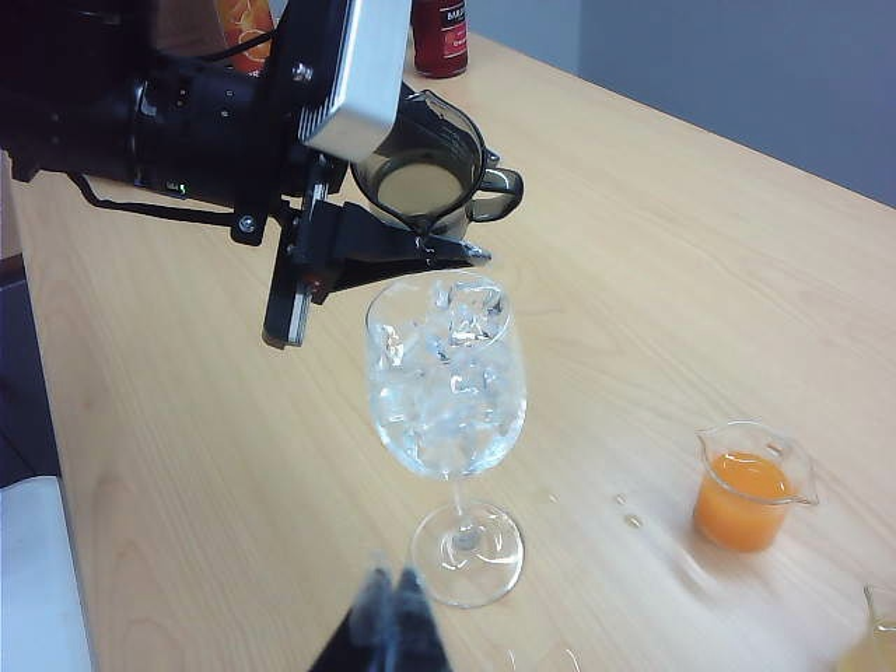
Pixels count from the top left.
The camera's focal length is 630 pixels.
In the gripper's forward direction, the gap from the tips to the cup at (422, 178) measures 0.220 meters.
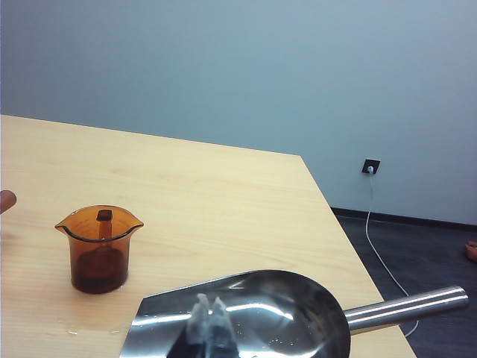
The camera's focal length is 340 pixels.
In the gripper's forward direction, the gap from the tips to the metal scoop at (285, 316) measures 0.120 meters.
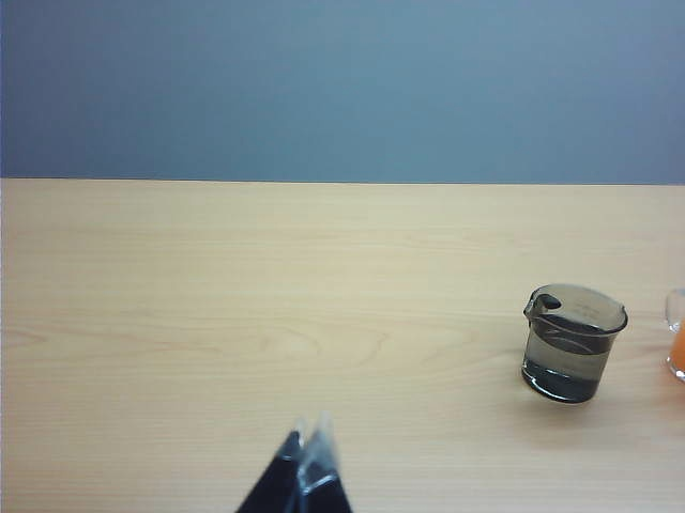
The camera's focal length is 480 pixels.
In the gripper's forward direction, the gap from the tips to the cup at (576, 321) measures 0.199 meters.
